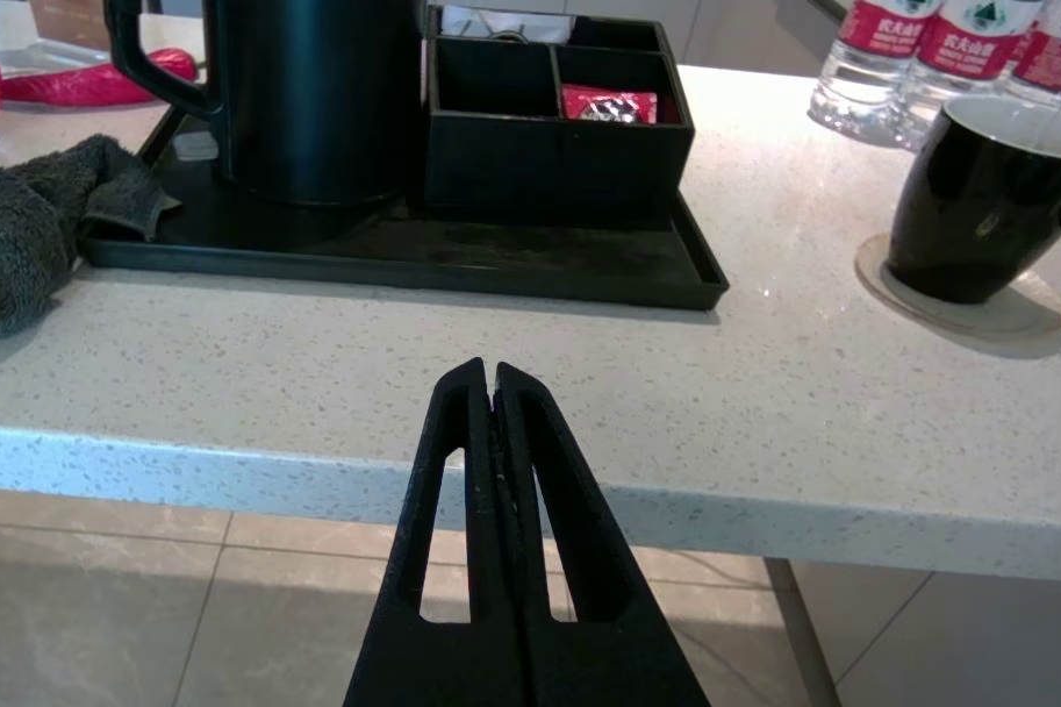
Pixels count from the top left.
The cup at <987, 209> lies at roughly 40.9 centimeters from the camera.
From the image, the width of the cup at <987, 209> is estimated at 8.6 centimeters.
